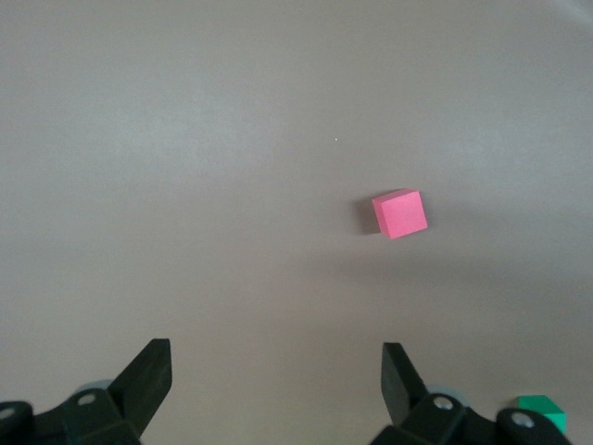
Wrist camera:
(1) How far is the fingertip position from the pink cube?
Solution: 16.4 inches
